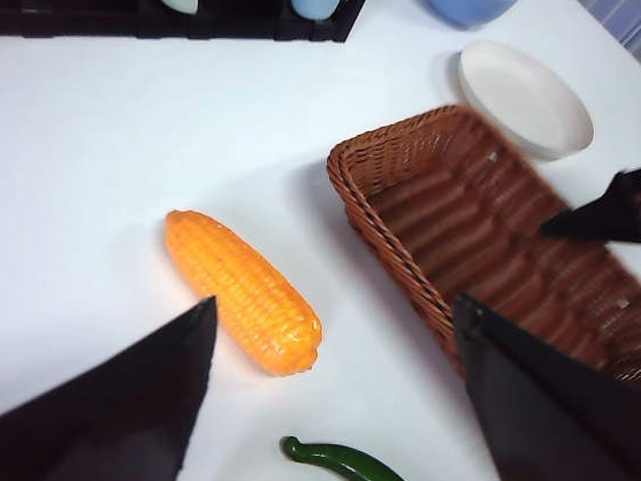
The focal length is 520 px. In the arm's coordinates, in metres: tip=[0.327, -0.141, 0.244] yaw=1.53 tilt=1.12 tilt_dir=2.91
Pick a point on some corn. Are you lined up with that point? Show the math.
Corn: pixel (242, 291)
Spot straight below the gripper: below the picture
Offset right in the picture ≈ 0.006 m
Offset up in the picture ≈ 0.110 m
Picture right, in the arm's axes = (cos(yaw), sin(yaw)) = (cos(1.53), sin(1.53)) = (0.041, 0.999)
Picture up, in the arm's axes = (-sin(yaw), cos(yaw)) = (-0.999, 0.041)
Move = offset right × picture right + offset up × picture up = 0.006 × (0.041, 0.999) + 0.110 × (-0.999, 0.041) = (-0.110, 0.011) m
Goal = tip + move = (0.327, -0.141) + (-0.110, 0.011) = (0.217, -0.130) m
Distance to move = √((-0.110)² + 0.011²) = 0.111 m
Lined up (within 0.02 m)? 0.111 ≥ 0.02, so no
